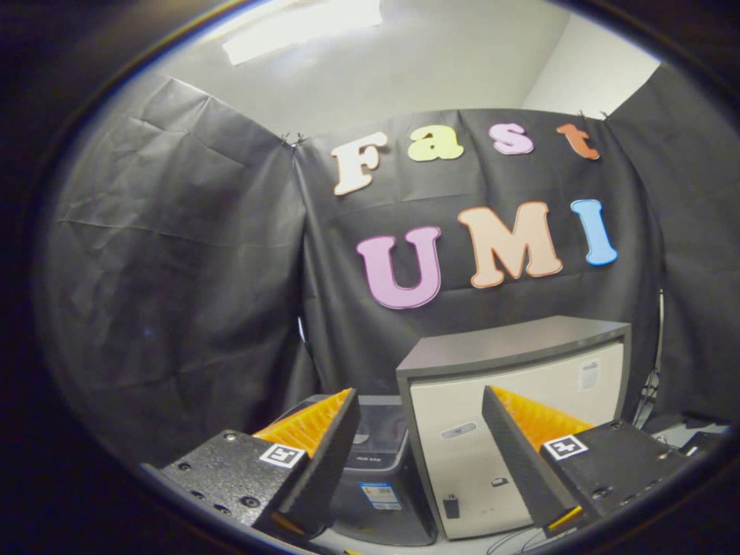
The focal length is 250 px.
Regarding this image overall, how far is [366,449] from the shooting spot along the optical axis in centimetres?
44.6

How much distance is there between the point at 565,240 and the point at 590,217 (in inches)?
7.09

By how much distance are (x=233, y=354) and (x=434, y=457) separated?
564 millimetres

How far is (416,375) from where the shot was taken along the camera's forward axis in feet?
0.986

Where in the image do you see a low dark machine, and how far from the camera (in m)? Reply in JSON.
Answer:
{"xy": [381, 470], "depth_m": 0.290}

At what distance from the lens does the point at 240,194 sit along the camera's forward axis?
2.470 feet

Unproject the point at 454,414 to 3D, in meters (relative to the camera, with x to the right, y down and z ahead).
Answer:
(0.103, 0.211, 0.277)

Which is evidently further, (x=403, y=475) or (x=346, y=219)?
(x=346, y=219)

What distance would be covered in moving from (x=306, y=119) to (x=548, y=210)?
1280 millimetres

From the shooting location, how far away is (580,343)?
242 millimetres

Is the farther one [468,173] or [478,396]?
[468,173]

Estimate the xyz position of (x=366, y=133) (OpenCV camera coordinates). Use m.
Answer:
(-0.050, -0.690, 0.905)

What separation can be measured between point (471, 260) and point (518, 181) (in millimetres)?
392

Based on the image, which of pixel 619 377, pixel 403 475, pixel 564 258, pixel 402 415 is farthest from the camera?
pixel 564 258

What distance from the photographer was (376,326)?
2.450 ft

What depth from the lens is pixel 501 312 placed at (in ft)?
2.150

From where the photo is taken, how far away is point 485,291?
0.677m

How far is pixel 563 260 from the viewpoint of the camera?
627mm

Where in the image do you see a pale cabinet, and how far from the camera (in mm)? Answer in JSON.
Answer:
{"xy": [478, 461], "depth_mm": 252}
